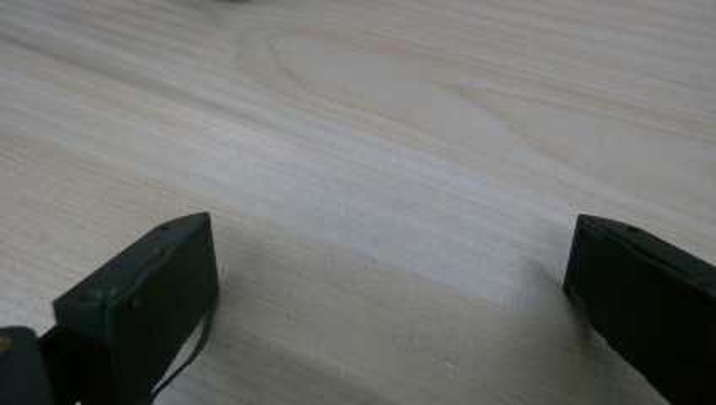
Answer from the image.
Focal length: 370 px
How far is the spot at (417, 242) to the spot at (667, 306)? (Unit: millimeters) 56 millimeters
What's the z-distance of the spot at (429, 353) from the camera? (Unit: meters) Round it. 0.09 meters
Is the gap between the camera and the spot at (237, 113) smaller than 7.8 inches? Yep
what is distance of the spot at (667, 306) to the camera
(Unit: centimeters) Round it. 6 centimeters
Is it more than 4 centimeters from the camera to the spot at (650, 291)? Yep
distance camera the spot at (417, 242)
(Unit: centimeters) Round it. 10 centimeters
